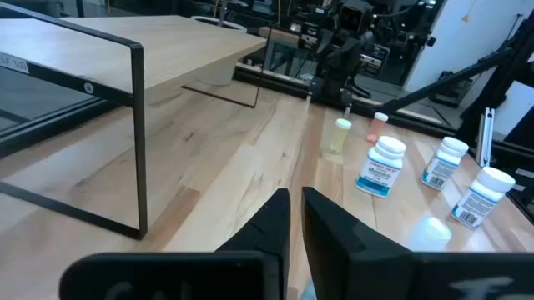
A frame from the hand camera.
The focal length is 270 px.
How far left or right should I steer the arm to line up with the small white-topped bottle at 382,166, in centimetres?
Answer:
15.0 centimeters to the right.
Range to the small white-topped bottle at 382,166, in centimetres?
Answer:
About 38.5 centimeters.
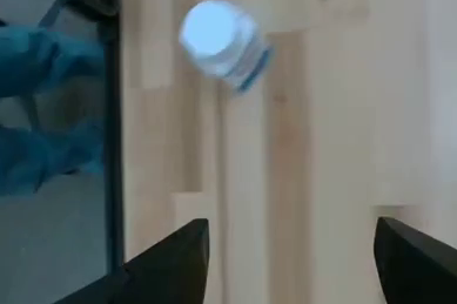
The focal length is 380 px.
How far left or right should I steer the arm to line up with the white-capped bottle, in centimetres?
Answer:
3.7 centimeters to the left.
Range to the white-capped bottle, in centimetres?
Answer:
About 25.7 centimeters.
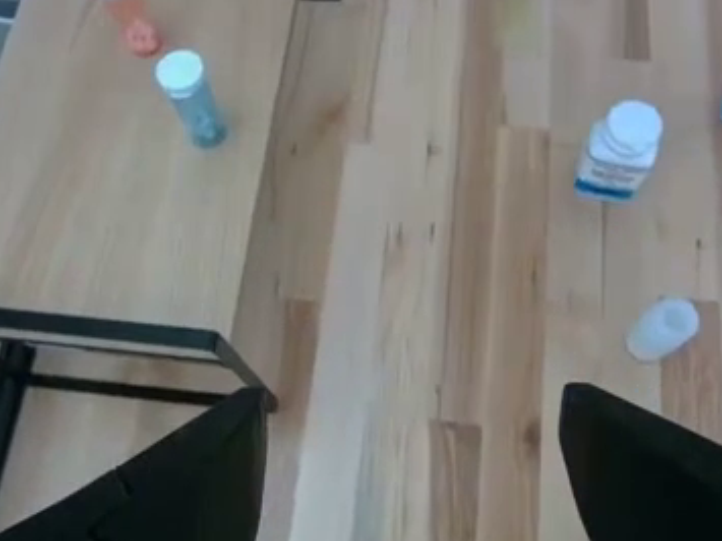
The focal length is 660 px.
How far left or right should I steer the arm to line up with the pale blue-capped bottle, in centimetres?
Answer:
10.5 centimeters to the left.
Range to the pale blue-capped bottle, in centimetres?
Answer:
About 35.9 centimeters.
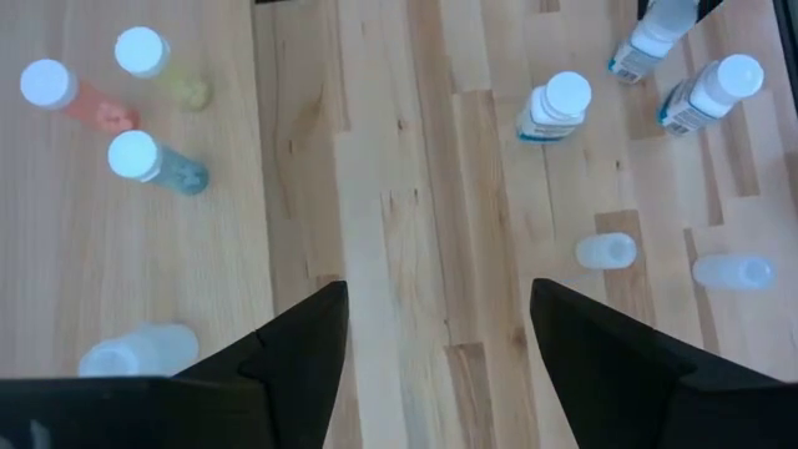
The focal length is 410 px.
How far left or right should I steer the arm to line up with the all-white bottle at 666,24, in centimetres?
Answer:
22.2 centimeters to the right.
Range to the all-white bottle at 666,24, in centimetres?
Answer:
About 35.4 centimeters.
